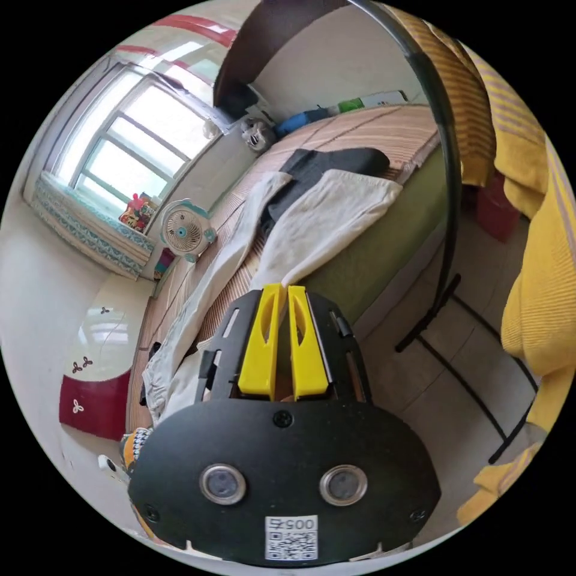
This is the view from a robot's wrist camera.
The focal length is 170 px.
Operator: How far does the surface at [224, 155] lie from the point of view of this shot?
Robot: about 49 inches
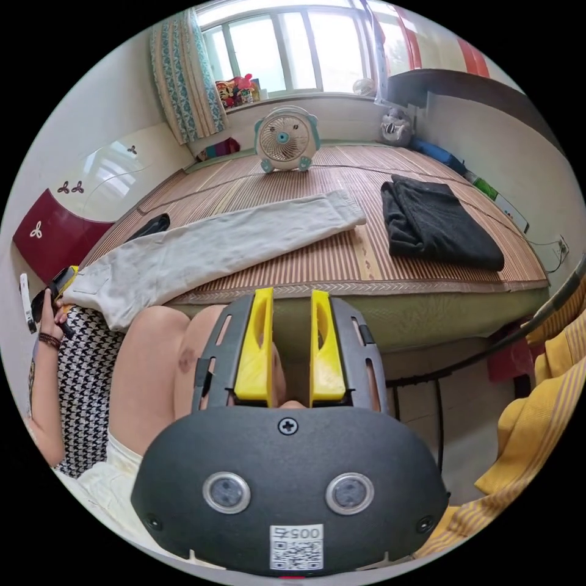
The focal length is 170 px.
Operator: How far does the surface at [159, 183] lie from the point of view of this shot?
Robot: about 35 inches
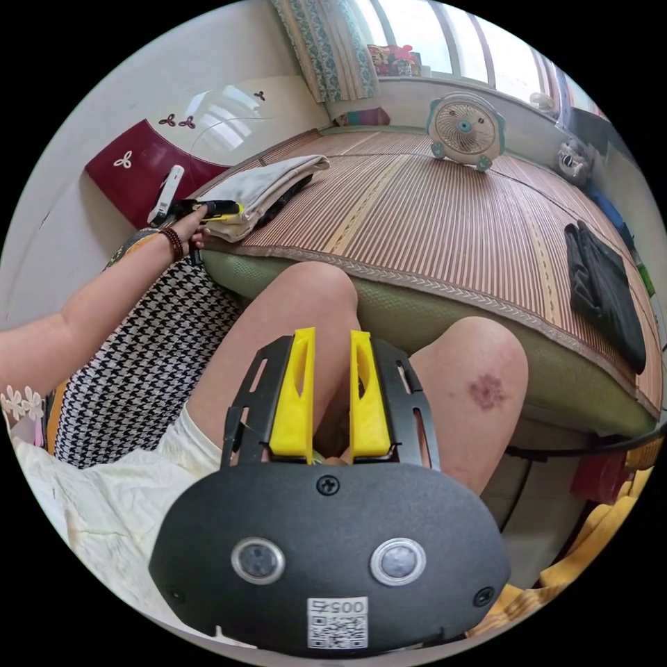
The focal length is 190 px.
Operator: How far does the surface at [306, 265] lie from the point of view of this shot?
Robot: about 9 inches
